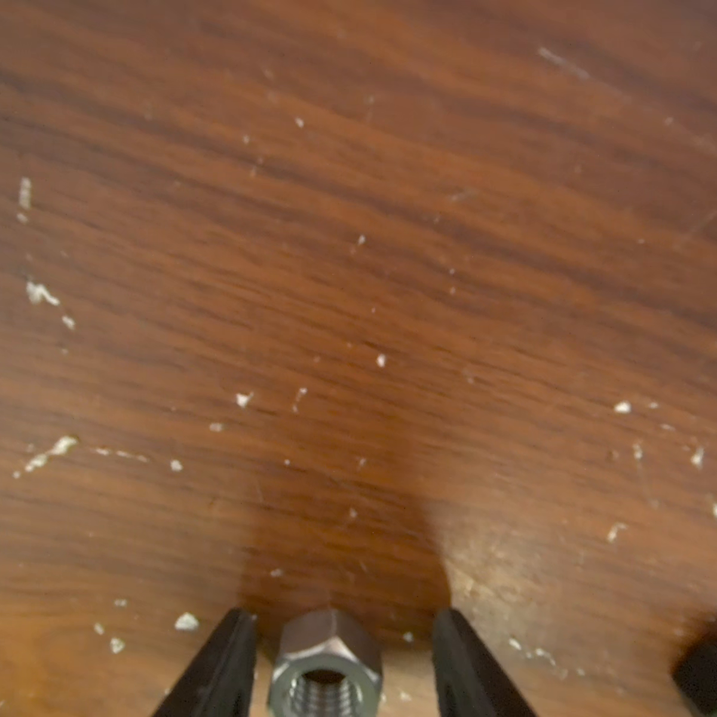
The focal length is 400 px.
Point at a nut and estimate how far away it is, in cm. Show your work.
Position in the image: (327, 680)
Endpoints: (275, 662), (380, 662)
Size in the image = 380 - 275 = 105 px
Real size: about 2.3 cm
Distance = focal length * real size / size in the image = 400 * 2.3 / 105 = 8.8 cm
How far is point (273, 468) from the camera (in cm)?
8.6
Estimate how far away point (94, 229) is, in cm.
7.8
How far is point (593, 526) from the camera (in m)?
0.089
